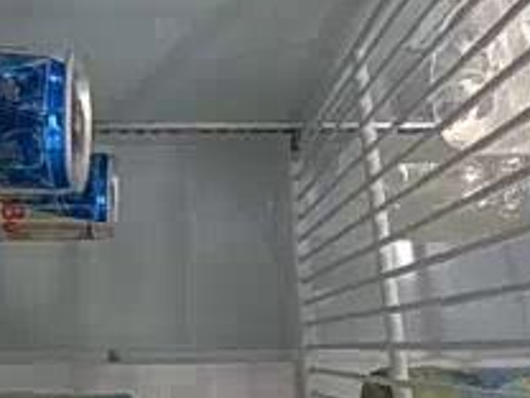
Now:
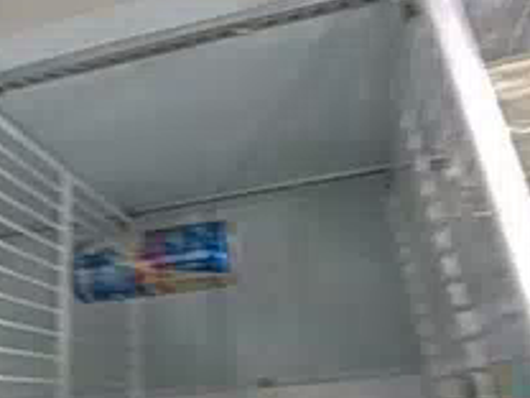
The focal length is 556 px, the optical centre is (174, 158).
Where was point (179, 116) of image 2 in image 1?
[80, 0]
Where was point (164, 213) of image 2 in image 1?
hidden
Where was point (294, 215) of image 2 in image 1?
[180, 166]
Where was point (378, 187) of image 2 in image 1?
[282, 148]
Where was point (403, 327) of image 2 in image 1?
[281, 309]
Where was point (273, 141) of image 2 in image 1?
[187, 68]
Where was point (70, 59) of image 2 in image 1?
out of view
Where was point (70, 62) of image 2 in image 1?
out of view
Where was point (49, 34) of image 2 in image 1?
out of view
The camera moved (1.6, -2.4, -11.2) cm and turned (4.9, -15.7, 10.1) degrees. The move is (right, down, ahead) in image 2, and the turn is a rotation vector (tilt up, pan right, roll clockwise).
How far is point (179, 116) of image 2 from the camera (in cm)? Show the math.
Match in image 1: (80, 0)
Lens distortion: small
With the camera's turn undone = (80, 0) rotated by (-4.9, 15.7, -10.1) degrees = (212, 57)
Parallax in y = 57 - 116 = -59 px
Pixels from centre = 57 - 158 = -101 px
Depth = (focal length * move down - pixels from centre * move ahead) / parallax = (556 * (-2.4) - (-101) * (-11.2)) / (-59) = (-1334.4 - 1131.2) / (-59) = -2465.6 / (-59) = 41.8 cm
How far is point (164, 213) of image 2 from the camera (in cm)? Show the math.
Match in image 1: hidden, so can't triangulate
Depth ~ 61.5 cm
